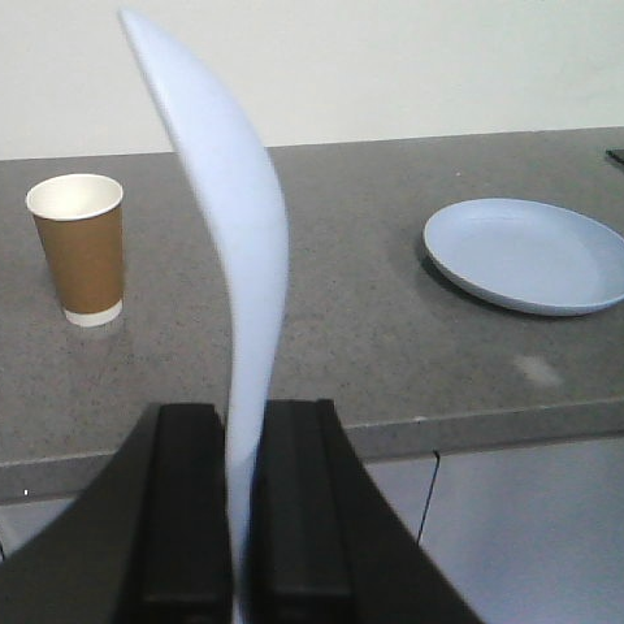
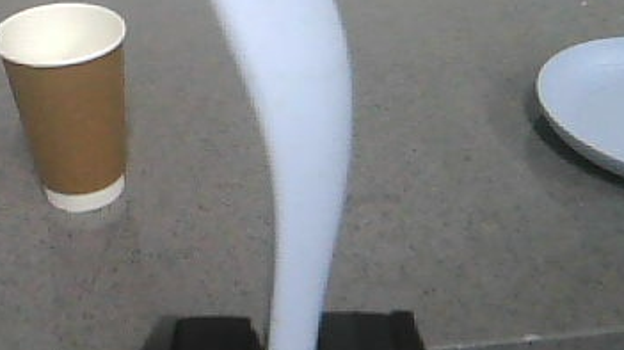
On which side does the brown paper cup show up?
Left

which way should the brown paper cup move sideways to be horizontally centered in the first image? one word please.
Right

